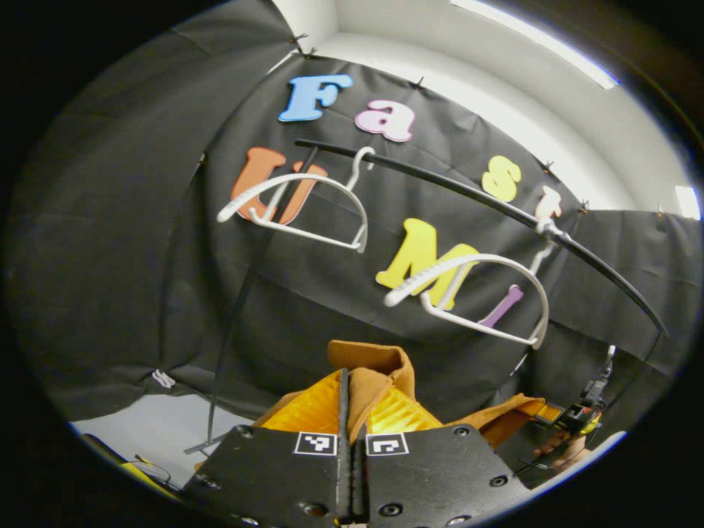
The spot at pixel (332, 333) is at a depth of 770 millimeters.
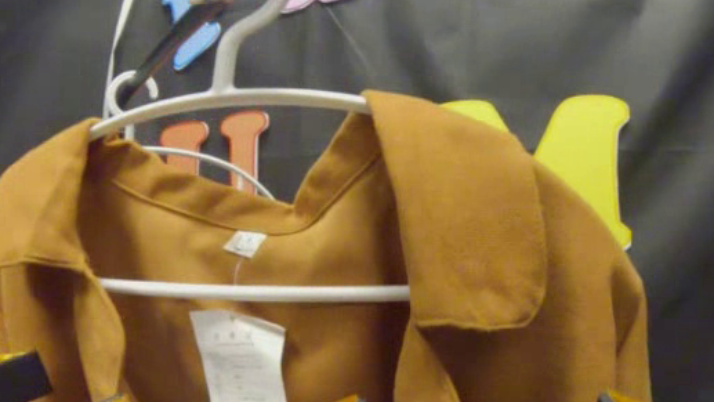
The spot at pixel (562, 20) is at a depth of 662 millimeters.
